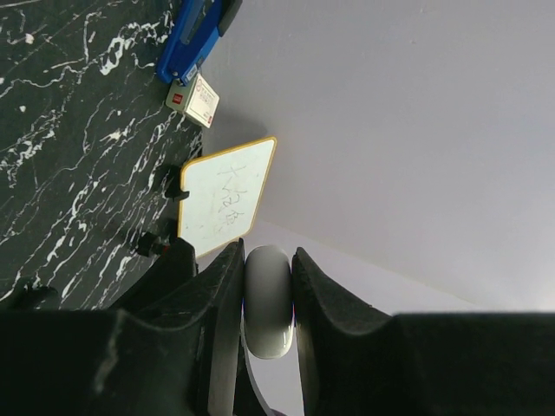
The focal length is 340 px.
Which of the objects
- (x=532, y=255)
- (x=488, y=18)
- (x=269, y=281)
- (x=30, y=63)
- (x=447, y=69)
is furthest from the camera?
(x=532, y=255)

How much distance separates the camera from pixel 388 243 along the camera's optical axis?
81.3cm

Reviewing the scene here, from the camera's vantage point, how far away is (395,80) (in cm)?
49.1

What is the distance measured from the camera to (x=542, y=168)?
0.52 metres

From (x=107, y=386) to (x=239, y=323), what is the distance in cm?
9.3

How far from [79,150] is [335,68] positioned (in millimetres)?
370

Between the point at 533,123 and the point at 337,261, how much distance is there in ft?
1.76

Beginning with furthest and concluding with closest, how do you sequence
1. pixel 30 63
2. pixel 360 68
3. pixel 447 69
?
pixel 360 68
pixel 447 69
pixel 30 63

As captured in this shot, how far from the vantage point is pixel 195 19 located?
1.387 feet

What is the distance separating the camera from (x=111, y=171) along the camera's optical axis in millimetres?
396

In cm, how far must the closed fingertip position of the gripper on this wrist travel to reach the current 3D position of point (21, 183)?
23.8

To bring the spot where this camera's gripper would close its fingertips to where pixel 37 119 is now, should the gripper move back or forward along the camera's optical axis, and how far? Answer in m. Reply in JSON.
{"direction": "forward", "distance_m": 0.114}

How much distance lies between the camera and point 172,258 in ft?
0.59

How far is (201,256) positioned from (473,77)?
0.62m

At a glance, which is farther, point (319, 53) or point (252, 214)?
point (252, 214)

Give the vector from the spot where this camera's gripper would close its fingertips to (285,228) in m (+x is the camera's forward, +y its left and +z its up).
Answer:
(0.770, -0.041, -0.030)

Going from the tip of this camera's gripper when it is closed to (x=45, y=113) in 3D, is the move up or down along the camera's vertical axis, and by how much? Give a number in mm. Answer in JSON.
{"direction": "up", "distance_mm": 96}

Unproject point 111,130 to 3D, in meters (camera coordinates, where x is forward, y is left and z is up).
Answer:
(0.367, 0.173, 0.087)

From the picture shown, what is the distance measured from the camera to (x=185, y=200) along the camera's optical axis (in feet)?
2.00

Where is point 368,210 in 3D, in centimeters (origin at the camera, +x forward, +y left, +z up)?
(74.4, -21.2, 0.0)

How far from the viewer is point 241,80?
23.04 inches

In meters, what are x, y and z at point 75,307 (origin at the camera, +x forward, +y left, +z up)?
(0.427, 0.248, -0.123)

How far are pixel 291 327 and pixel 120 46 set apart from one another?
324 mm

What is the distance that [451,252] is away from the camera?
759 mm

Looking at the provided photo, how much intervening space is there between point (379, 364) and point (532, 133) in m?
0.59

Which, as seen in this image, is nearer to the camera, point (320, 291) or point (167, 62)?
point (320, 291)

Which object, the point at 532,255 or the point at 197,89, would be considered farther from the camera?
the point at 532,255
